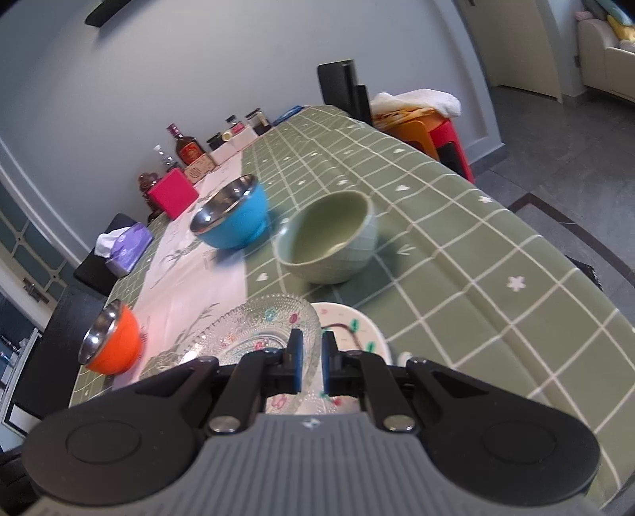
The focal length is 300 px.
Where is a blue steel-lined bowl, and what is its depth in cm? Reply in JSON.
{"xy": [232, 216], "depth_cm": 38.5}
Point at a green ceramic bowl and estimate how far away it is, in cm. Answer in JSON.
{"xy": [330, 238], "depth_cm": 31.4}
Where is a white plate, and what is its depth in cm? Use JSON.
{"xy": [353, 322], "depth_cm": 21.6}
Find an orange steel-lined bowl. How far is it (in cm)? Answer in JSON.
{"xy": [113, 343], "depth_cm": 34.6}
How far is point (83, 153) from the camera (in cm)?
97.0
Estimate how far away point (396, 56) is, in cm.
102.3
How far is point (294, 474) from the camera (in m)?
0.04
